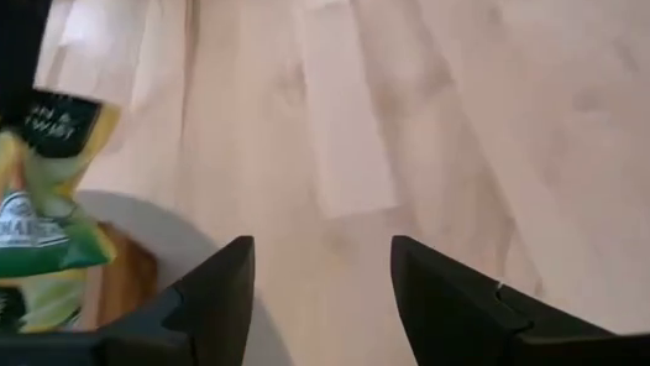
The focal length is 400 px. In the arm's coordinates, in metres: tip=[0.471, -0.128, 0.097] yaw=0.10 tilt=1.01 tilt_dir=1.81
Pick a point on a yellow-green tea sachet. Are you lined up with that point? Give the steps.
Yellow-green tea sachet: at (8, 214)
Where the gripper would land if lowered straight down: (357, 348)
Error right in the image ≈ -0.095 m
Error up in the image ≈ 0.017 m
Image right, in the arm's axes = (cos(yaw), sin(yaw)) = (cos(0.10), sin(0.10)) = (0.995, 0.100)
Image up, in the arm's axes = (-sin(yaw), cos(yaw)) = (-0.100, 0.995)
Move = error right × image right + error up × image up = -0.095 × (0.995, 0.100) + 0.017 × (-0.100, 0.995) = (-0.096, 0.007) m
Target = tip + move = (0.471, -0.128) + (-0.096, 0.007) = (0.375, -0.121) m
Length of the move = √((-0.096)² + 0.007²) = 0.096 m
Lined up (within 0.02 m)? 0.096 ≥ 0.02, so no
